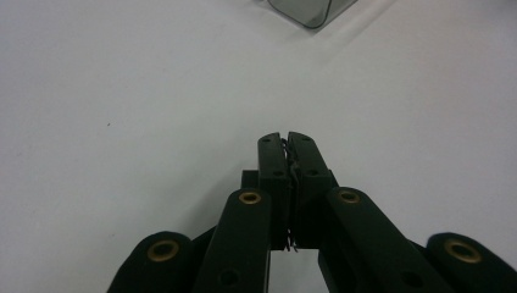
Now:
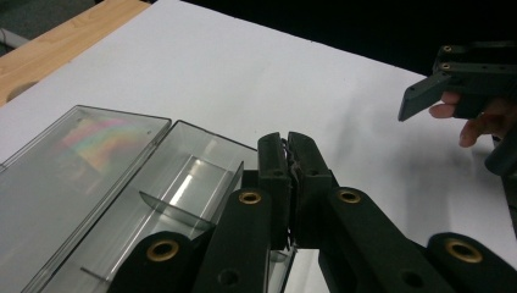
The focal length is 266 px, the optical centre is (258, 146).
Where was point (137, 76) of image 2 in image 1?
out of view
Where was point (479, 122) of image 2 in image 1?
out of view
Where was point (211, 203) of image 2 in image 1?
out of view
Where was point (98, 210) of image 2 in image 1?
out of view
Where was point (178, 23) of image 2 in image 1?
out of view
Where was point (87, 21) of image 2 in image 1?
out of view
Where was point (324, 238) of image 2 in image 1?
on the gripper
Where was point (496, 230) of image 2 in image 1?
out of view
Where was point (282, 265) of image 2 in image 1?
out of view
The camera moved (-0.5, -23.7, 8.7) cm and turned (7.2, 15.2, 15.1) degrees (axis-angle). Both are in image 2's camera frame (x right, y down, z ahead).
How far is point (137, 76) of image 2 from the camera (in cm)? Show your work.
Same point in image 1: out of view, so can't triangulate
Estimated depth ≈ 31.2 cm
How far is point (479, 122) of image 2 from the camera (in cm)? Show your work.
Same point in image 1: out of view, so can't triangulate
Estimated depth ≈ 23.0 cm
